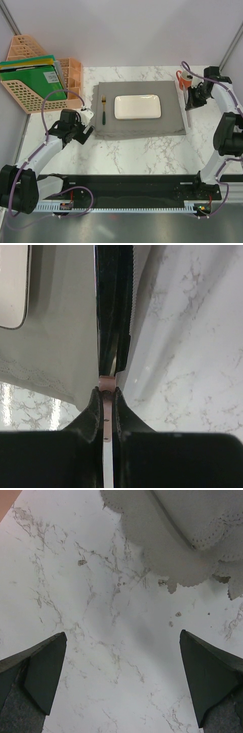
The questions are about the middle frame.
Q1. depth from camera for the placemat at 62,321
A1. 22.9 cm

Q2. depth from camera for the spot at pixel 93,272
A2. 20.0 cm

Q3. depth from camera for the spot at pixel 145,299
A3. 21.0 cm

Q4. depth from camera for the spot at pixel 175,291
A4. 20.2 cm

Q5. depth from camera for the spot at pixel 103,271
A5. 10.1 cm

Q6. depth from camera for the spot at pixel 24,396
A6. 30.5 cm

